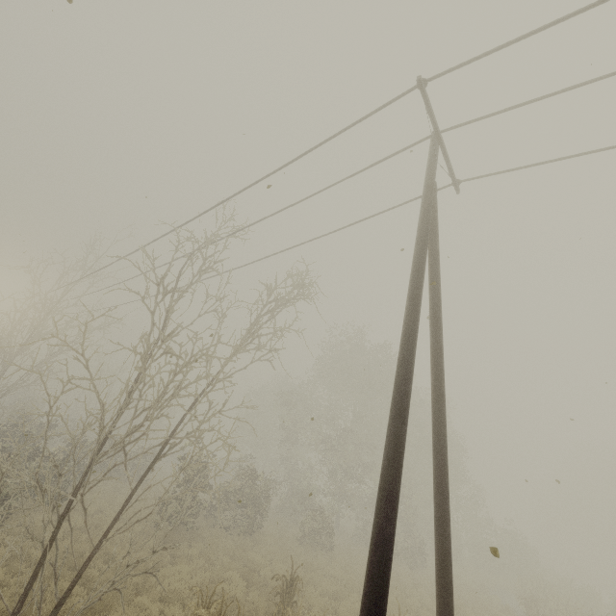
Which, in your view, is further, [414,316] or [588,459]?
[588,459]

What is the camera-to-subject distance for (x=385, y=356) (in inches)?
1137

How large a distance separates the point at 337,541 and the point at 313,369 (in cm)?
1654

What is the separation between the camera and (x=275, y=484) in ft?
78.8

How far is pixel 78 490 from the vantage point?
23.3 feet

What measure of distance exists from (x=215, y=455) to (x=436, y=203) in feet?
58.6

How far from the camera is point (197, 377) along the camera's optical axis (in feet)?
26.0

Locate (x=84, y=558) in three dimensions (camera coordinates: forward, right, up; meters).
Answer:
(10.31, -7.49, -8.40)

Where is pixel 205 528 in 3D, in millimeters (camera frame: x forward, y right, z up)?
(16828, -5601, -12069)

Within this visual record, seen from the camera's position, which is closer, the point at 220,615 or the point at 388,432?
the point at 388,432

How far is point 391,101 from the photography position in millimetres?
6762

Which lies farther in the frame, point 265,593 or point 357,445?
point 357,445

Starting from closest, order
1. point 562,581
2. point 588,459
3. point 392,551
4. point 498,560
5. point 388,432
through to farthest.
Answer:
point 392,551 < point 388,432 < point 562,581 < point 498,560 < point 588,459

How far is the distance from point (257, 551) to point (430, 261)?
1730 centimetres

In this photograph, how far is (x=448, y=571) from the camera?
482 centimetres

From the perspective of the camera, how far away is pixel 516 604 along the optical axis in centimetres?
2075

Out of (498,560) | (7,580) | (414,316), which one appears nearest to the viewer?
(414,316)

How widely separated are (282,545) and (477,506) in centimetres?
2119

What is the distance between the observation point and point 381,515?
3.57 meters

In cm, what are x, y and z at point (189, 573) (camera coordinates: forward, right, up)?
(1138, -439, -980)
